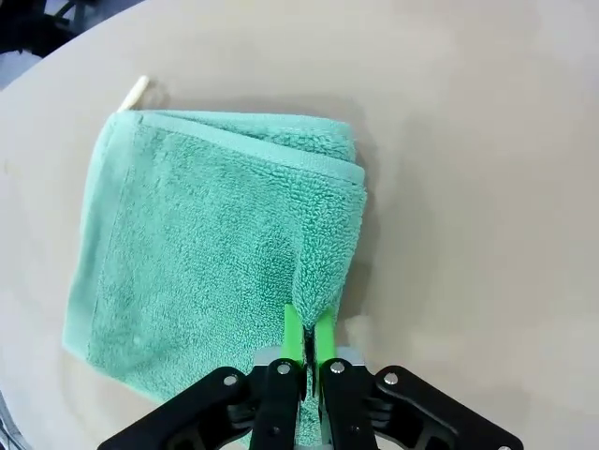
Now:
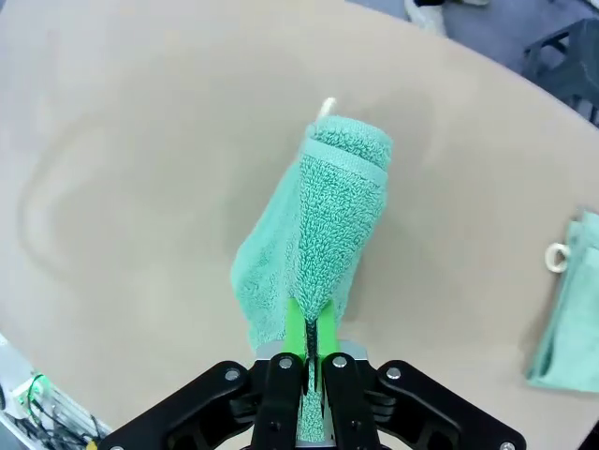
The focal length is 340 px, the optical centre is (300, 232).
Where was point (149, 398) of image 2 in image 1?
out of view
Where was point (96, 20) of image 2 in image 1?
[49, 117]
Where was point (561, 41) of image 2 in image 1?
out of view
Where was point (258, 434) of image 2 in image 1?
on the gripper
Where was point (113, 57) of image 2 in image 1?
[85, 162]
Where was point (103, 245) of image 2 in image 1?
hidden
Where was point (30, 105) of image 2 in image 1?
[23, 258]
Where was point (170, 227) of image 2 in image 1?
hidden
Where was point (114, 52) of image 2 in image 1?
[83, 153]
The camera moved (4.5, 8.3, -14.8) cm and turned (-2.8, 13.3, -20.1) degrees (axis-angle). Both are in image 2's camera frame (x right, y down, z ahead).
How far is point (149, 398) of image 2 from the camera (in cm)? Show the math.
Match in image 1: out of view, so can't triangulate
Estimated depth ~ 35.9 cm
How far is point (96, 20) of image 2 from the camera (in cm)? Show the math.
Match in image 1: (49, 117)
Lens distortion: too large to triangulate
Estimated depth ~ 31.9 cm
